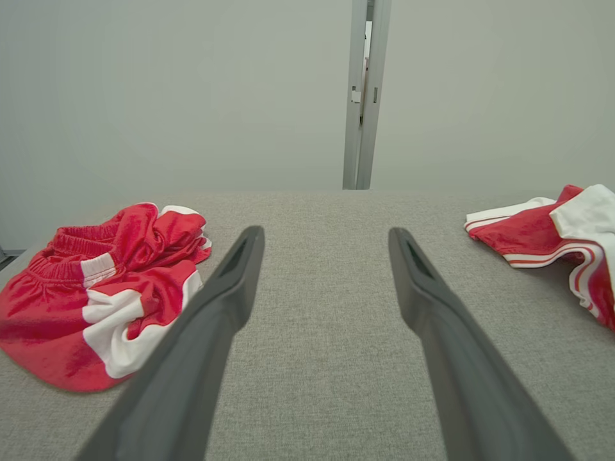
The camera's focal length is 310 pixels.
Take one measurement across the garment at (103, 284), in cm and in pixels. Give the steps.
True size ≈ 17.5 cm
Edge pixels: (36, 375), (160, 210)
Size in the image = √((160 - 36)² + (375 - 210)²) = 206 px
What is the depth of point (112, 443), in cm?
4.9
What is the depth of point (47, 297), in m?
0.235
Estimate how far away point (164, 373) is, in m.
0.060
